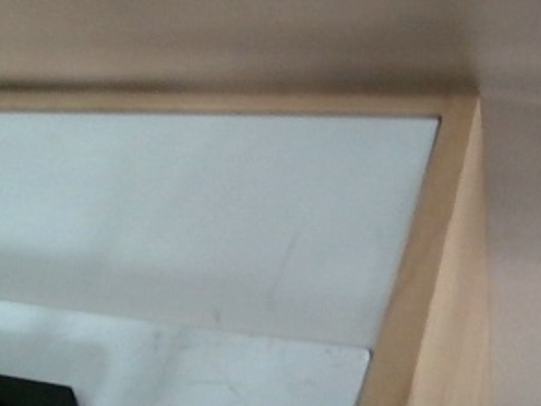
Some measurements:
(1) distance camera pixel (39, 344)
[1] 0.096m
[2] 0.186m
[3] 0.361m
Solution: 2
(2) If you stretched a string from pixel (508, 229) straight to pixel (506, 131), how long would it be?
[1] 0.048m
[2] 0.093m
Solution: 1
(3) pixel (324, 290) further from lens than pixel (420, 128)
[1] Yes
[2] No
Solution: 2
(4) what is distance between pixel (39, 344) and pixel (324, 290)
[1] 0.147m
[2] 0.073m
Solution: 2
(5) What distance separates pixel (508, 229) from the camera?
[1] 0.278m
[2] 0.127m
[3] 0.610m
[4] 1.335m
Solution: 1
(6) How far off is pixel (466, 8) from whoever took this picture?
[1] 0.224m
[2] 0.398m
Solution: 1
